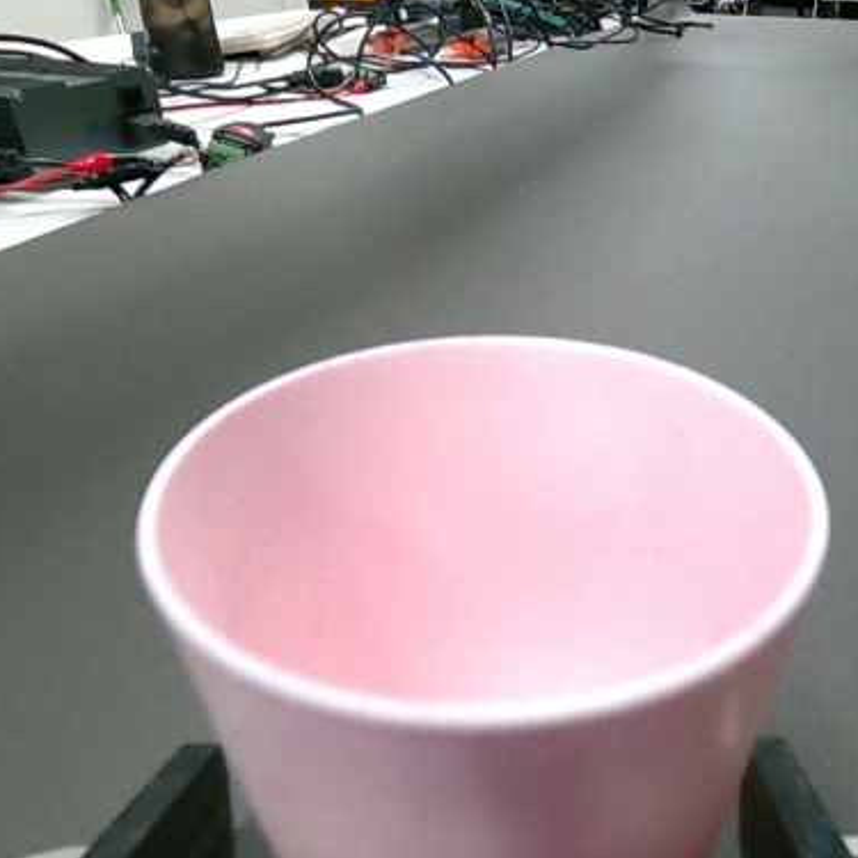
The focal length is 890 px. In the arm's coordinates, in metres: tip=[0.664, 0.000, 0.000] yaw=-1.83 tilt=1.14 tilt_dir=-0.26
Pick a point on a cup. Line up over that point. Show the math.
Cup: at (493, 662)
Spot straight below the gripper: (489, 800)
Error right in the image: about 0.002 m
Error up in the image: about 0.009 m
Image right, in the arm's axes = (cos(yaw), sin(yaw)) = (cos(-1.83), sin(-1.83)) = (-0.256, -0.967)
Image up, in the arm's axes = (-sin(yaw), cos(yaw)) = (0.967, -0.256)
Move = error right * image right + error up * image up = 0.002 * (-0.256, -0.967) + 0.009 * (0.967, -0.256) = (0.008, -0.004) m
New position = tip + move = (0.664, 0.000) + (0.008, -0.004) = (0.672, -0.004) m
Distance to move = sqrt(0.008^2 + (-0.004)^2) = 0.009 m
Lined up before moving (within 0.02 m)? 0.009 < 0.02, so yes
